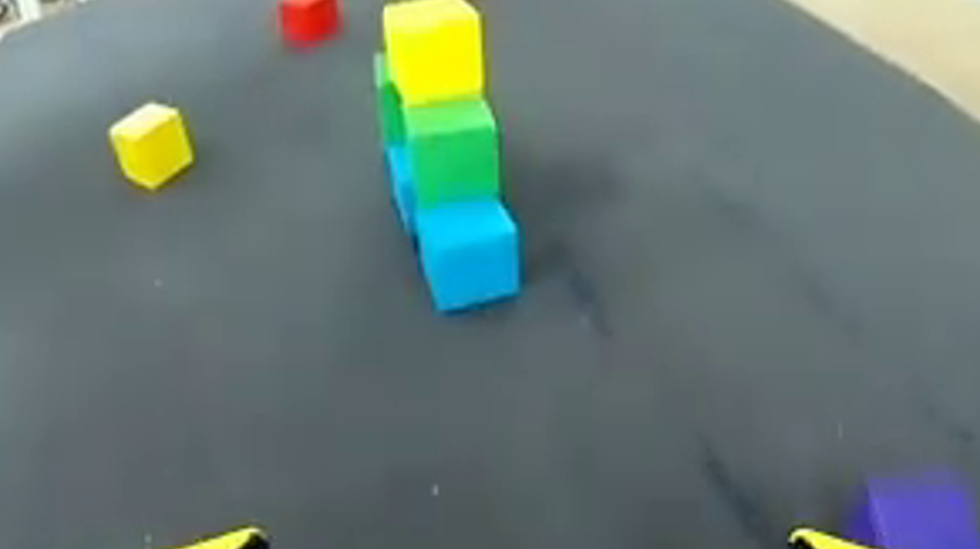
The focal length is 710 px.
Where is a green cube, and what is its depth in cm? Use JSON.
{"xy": [452, 139], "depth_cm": 24.0}
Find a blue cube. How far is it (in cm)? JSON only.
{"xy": [469, 240], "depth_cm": 24.1}
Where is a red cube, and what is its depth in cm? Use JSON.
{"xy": [311, 11], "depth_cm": 43.1}
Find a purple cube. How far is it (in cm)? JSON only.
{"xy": [917, 517], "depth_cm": 15.7}
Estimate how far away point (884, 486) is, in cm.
16.4
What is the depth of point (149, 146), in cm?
31.1
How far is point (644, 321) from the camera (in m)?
0.25
